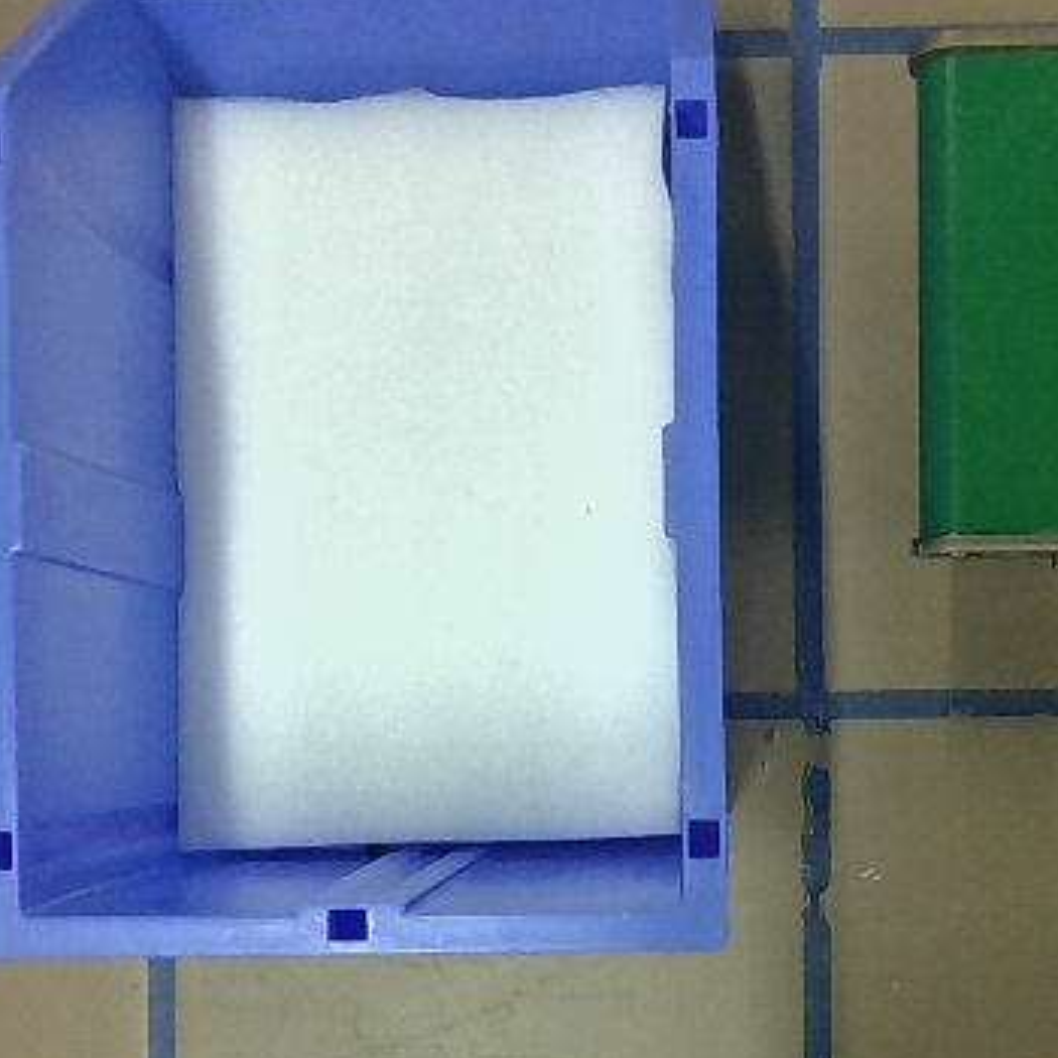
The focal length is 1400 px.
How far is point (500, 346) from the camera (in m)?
0.471
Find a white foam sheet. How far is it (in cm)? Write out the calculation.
Pixel: (427, 282)
Edges: (419, 95), (430, 838)
Size in the image = √((430 - 419)² + (838 - 95)²) = 743 px
Physical size ≈ 25.2 cm
Depth = focal length · physical size / size in the image = 1400 · 25.2 / 743 = 47.5 cm
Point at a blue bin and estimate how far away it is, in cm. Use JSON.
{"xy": [80, 548], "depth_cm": 41.1}
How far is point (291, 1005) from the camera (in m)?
0.516
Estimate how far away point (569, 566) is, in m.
0.470
